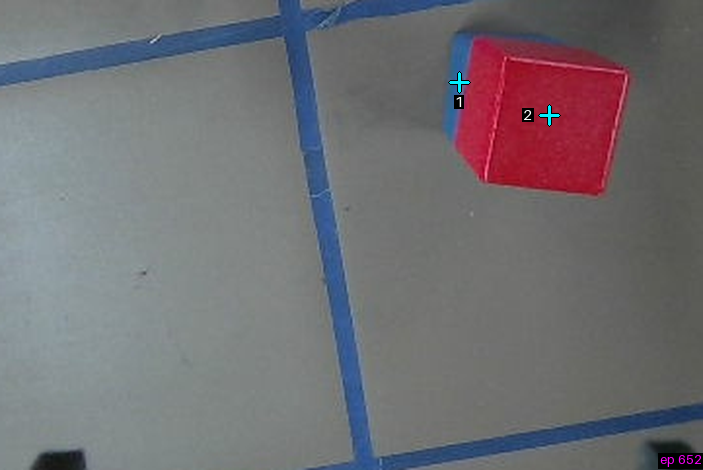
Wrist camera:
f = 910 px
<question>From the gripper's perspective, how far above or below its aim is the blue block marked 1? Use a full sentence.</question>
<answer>The up/down move of the end effector in its own frame that lines it up with the blue block marked 1 is 56 mm up.</answer>
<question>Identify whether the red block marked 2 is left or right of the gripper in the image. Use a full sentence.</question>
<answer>Relative to my fingers, the red block marked 2 is on my right.</answer>
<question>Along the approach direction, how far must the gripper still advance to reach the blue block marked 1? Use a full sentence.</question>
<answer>The approach depth from the fingertips to the blue block marked 1 is about 247 mm.</answer>
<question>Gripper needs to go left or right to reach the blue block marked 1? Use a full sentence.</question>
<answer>Measured against the claw, the blue block marked 1 lies right.</answer>
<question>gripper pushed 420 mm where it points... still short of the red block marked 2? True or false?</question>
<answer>False</answer>
